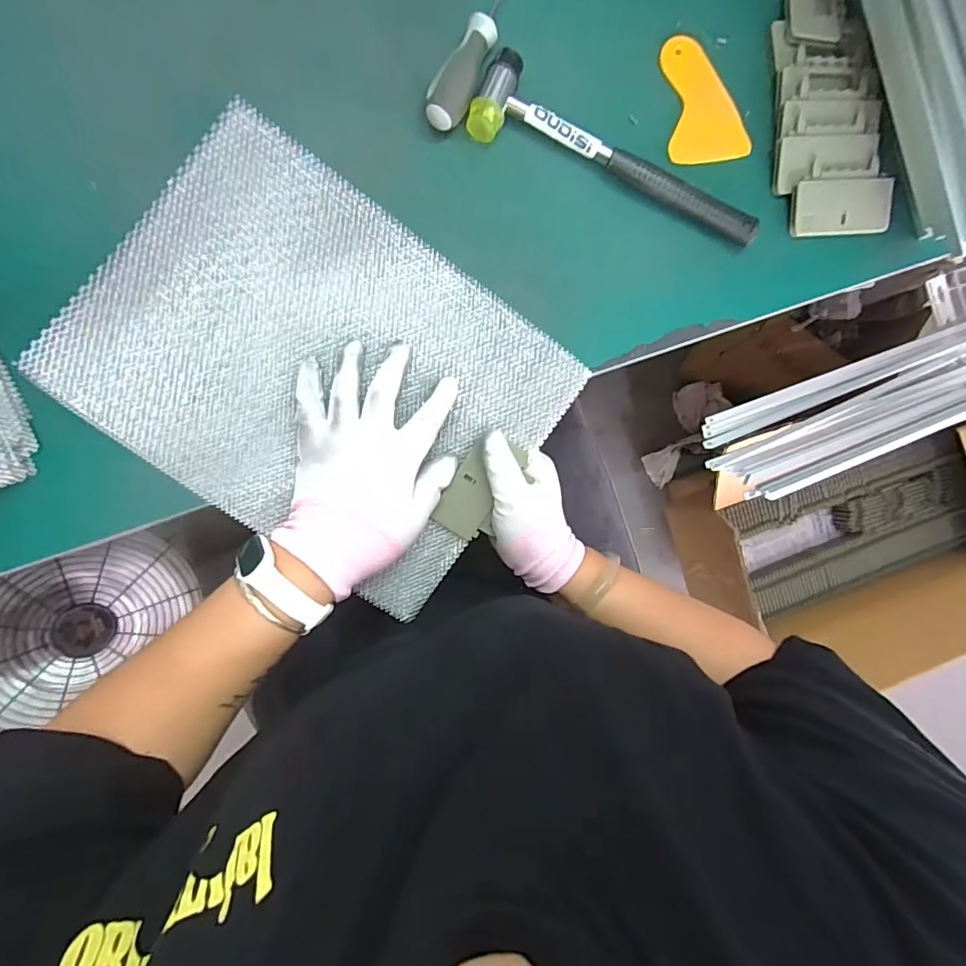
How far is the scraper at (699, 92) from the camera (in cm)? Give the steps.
Endpoints: (684, 34), (697, 166)
Real span: about 10.8 cm
Span in pixels = sqrt((697 - 684)^2 + (166 - 34)^2) = 133 px
Focal length: about 500 px
Depth = focal length * real span / span in pixels = 500 * 10.8 / 133 = 40.6 cm
